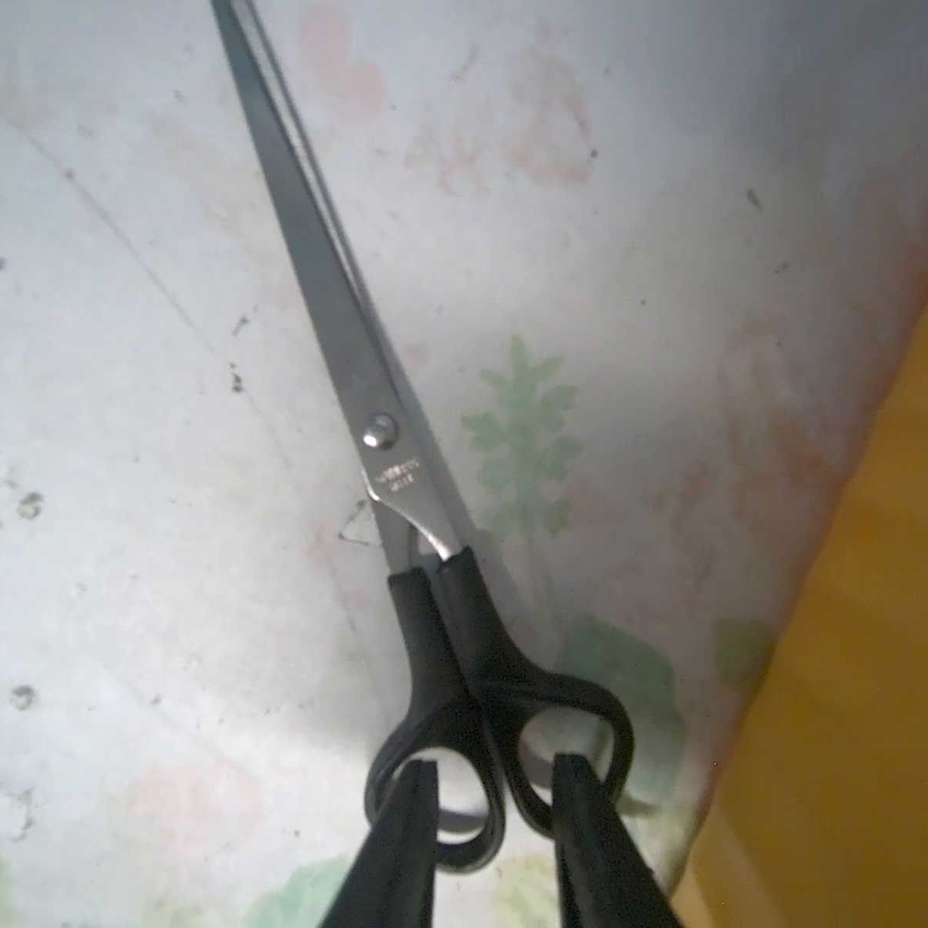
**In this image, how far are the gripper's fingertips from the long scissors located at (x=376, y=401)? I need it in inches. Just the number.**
2.6

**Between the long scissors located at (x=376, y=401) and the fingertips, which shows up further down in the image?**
the fingertips

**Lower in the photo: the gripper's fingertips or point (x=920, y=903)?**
point (x=920, y=903)

